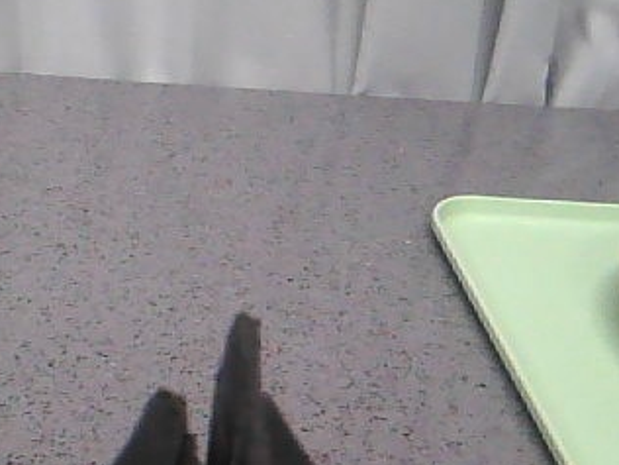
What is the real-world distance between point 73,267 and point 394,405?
0.595 feet

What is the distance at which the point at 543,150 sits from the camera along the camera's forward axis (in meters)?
0.730

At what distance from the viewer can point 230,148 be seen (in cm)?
65.4

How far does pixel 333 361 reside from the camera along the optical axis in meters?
0.458

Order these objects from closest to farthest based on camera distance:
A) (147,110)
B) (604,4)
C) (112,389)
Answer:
(112,389), (147,110), (604,4)

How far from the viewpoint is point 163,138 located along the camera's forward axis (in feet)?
2.136

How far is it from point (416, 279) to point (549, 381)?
0.099 metres

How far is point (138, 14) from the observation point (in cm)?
71.7

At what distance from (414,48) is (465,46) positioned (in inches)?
1.63

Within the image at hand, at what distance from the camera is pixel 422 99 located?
78.9 cm

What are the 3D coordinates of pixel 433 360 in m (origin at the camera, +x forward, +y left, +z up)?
(0.473, -0.060, -0.062)

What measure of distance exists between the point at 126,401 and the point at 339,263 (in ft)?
0.560

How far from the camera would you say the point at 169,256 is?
0.519 meters

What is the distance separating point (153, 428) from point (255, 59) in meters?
0.658

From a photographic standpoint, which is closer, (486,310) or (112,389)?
(112,389)

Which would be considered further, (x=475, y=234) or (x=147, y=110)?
(x=147, y=110)

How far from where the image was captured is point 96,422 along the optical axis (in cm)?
39.6

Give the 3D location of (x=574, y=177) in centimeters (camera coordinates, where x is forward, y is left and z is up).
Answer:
(69.5, -18.4, 3.8)

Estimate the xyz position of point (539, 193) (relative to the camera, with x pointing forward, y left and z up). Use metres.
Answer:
(0.663, -0.153, 0.026)

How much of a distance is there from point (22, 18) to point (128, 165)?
0.582 feet

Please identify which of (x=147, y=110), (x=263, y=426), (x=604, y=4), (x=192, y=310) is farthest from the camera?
(x=604, y=4)

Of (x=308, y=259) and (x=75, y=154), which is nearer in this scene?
(x=308, y=259)

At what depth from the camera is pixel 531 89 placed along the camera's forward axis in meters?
0.812
